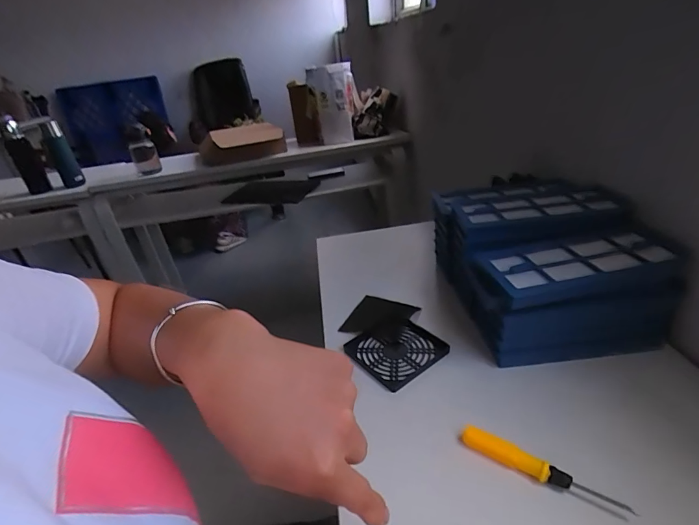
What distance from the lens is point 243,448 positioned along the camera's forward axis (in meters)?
0.210

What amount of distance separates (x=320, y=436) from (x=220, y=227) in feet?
7.793

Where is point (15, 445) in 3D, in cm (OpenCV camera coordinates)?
(-16.0, 8.8, 18.3)

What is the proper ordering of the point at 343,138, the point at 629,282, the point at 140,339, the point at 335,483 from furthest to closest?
the point at 343,138 → the point at 629,282 → the point at 140,339 → the point at 335,483

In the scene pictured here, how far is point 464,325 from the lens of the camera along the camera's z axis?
51.9 centimetres

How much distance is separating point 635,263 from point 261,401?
407 mm

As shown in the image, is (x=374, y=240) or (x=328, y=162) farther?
(x=328, y=162)

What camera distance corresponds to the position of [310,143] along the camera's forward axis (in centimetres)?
159.5

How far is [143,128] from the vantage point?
4.488 feet

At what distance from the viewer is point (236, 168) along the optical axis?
57.28 inches

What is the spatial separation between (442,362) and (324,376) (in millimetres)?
276

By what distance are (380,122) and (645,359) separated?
1.203 metres

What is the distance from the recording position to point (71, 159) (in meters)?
1.377

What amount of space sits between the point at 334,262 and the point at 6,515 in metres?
0.586

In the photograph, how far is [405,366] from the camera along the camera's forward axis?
47.1 centimetres

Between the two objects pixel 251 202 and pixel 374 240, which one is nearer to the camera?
pixel 374 240

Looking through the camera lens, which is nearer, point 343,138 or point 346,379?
point 346,379

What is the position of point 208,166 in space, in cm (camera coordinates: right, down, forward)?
(-52.3, -35.8, 143.8)

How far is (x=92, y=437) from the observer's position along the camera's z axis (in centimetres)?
21.7

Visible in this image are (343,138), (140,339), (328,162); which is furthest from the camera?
(328,162)

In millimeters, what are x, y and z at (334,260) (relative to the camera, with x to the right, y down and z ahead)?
(-28, -4, 730)

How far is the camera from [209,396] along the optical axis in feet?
0.704

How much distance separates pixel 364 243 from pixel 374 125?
2.722 ft
